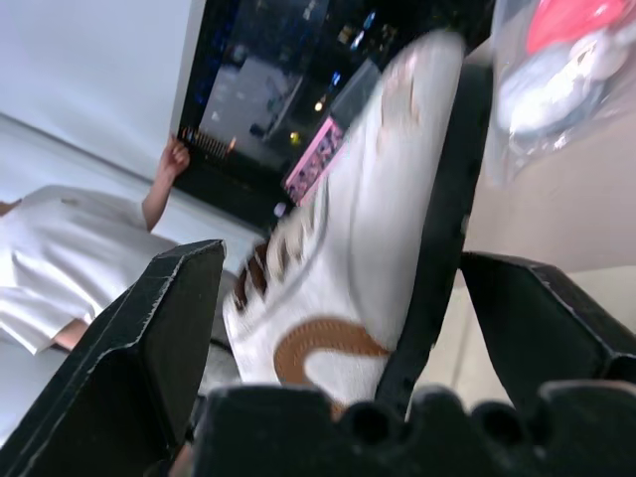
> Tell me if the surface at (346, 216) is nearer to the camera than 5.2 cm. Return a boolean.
False
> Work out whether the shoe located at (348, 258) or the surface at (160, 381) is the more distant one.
The shoe located at (348, 258)
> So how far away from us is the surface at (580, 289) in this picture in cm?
About 7.0 cm
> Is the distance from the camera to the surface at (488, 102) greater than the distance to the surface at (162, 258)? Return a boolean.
True
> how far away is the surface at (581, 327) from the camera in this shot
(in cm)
About 6.2 cm
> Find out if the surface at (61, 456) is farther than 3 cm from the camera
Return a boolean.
True
